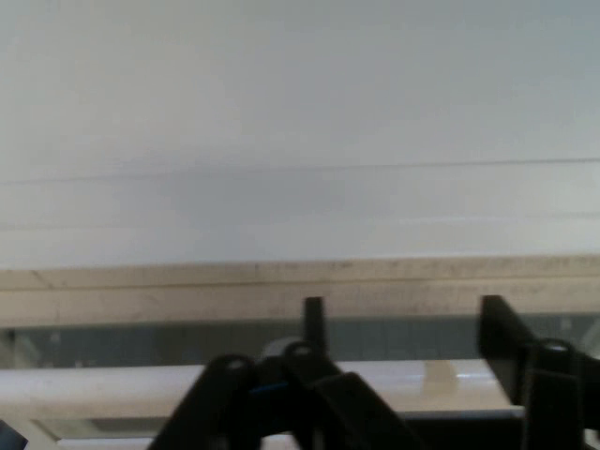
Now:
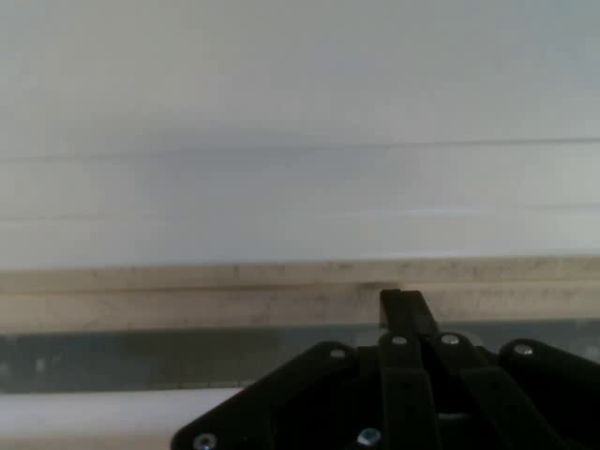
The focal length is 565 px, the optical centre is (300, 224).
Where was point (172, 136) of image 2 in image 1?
[200, 158]
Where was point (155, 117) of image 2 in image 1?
[185, 143]
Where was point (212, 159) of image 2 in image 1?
[233, 177]
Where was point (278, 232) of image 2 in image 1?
[289, 236]
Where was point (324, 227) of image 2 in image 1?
[327, 232]
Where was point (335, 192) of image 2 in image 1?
[336, 204]
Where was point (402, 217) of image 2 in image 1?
[392, 224]
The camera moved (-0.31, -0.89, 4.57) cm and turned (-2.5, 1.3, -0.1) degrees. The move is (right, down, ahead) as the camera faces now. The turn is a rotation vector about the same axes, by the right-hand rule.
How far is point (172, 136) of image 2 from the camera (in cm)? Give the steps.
Same point in image 1: (200, 158)
Lens distortion: small
Without the rotation = (200, 158) rotated by (2.5, -1.3, 0.1) degrees = (186, 132)
Parallax in x = 186 - 172 = 14 px
Pixels from centre = 186 - 300 = -114 px
Depth = (focal length * move right - pixels from centre * move ahead) / parallax = (565 * (-0.31) - (-114) * 4.57) / 14 = (-175.15 - (-520.98)) / 14 = 345.83 / 14 = 24.7 cm
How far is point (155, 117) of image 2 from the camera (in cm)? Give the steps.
Same point in image 1: (185, 143)
Lens distortion: small
Without the rotation = (185, 143) rotated by (2.5, -1.3, 0.1) degrees = (171, 117)
Parallax in x = 171 - 155 = 16 px
Pixels from centre = 171 - 300 = -129 px
Depth = (focal length * move right - pixels from centre * move ahead) / parallax = (565 * (-0.31) - (-129) * 4.57) / 16 = (-175.15 - (-589.53)) / 16 = 414.38 / 16 = 25.9 cm
